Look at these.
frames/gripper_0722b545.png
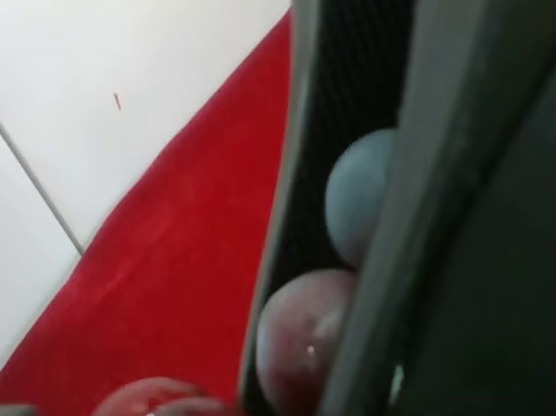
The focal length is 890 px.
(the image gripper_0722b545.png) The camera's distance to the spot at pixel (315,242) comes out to 122 millimetres.
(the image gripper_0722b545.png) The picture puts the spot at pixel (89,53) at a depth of 499 millimetres.
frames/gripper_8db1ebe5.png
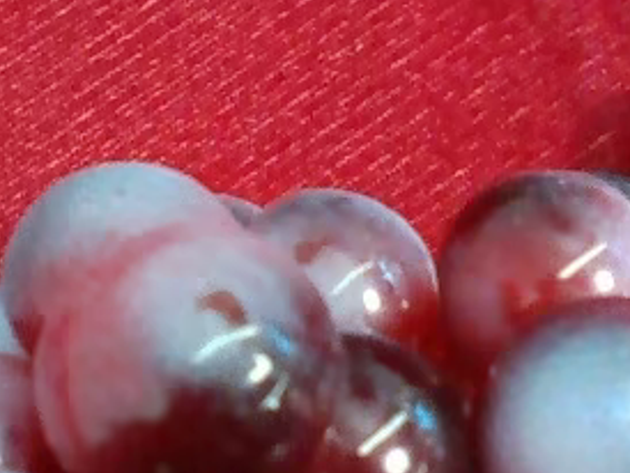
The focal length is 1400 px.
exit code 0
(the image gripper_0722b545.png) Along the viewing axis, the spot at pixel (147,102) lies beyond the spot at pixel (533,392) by 454 millimetres.
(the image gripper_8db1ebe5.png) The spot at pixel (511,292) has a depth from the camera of 107 millimetres.
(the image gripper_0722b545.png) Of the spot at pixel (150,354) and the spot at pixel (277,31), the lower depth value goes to the spot at pixel (150,354).
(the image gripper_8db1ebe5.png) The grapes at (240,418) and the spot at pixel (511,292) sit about 31 millimetres from each other.
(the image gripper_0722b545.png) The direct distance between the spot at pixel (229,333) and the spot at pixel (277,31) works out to 253 millimetres.
